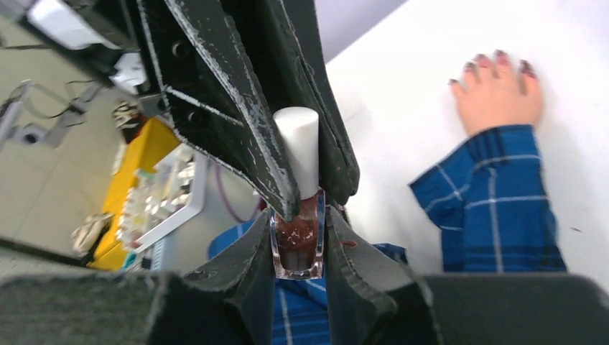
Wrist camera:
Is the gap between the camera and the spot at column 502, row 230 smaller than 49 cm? yes
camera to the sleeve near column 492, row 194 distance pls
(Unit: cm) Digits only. 29.3
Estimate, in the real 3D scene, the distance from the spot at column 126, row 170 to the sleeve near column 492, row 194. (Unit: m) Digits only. 2.846
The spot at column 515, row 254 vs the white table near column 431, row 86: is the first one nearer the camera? yes
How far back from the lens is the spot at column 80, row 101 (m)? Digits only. 0.654
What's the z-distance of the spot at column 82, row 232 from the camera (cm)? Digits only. 220.6
